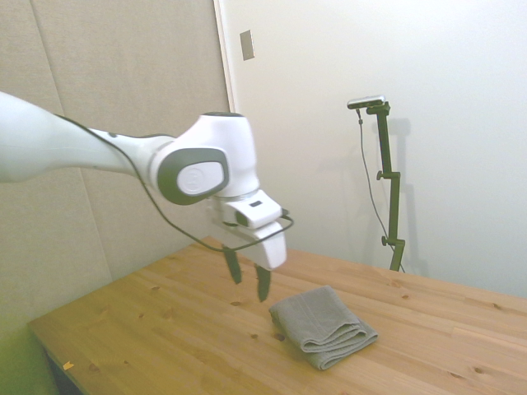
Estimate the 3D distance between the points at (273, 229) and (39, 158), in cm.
33.1
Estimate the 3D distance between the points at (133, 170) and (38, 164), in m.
0.172
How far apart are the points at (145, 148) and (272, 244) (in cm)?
26.5
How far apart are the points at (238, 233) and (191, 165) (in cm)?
17.6
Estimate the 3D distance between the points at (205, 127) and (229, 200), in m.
0.124
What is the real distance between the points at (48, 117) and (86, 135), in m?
0.090
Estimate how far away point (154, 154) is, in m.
0.501
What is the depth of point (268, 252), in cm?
52.6
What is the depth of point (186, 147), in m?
0.474
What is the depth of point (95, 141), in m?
0.494
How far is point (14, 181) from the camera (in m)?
0.375
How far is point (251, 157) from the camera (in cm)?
53.3
